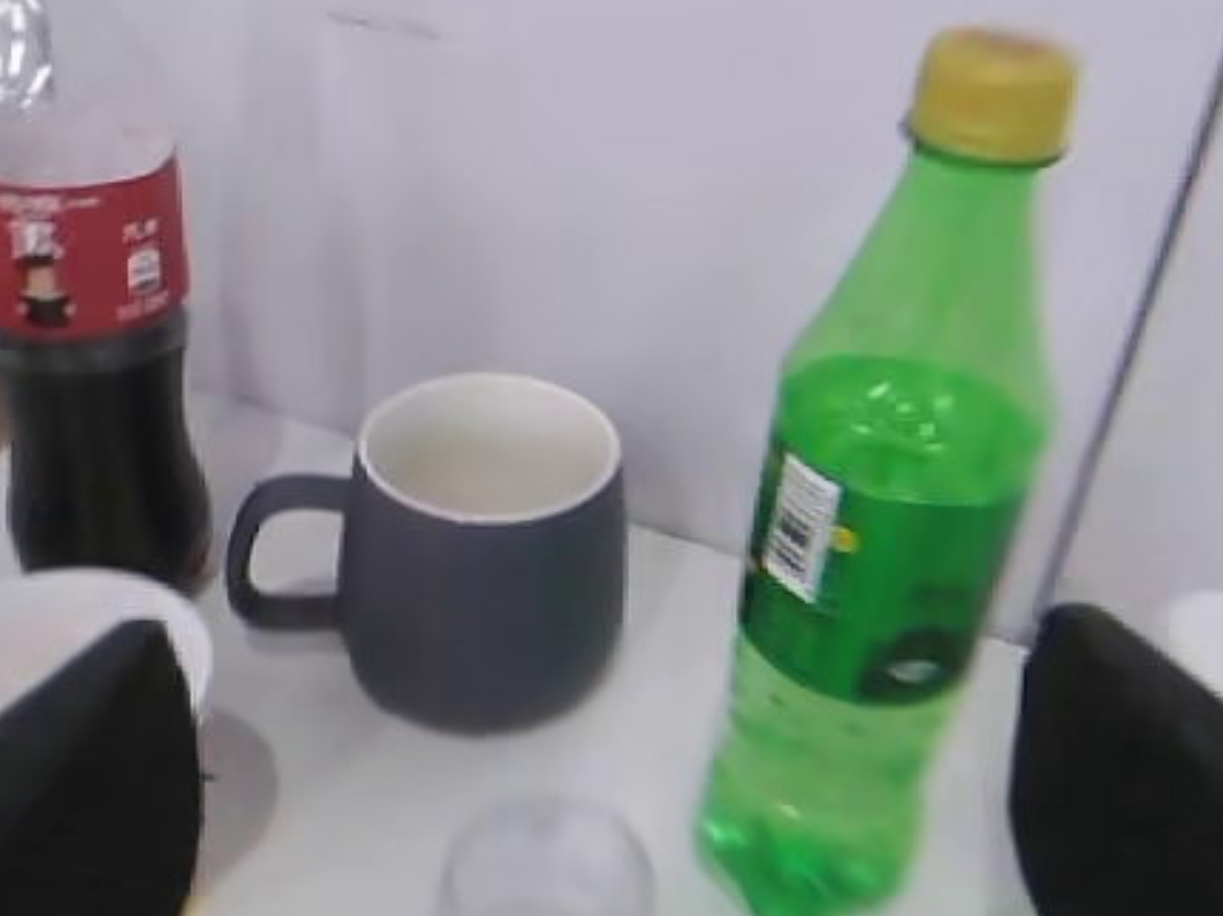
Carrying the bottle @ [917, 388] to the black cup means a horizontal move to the left in the frame.
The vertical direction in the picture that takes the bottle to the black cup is down.
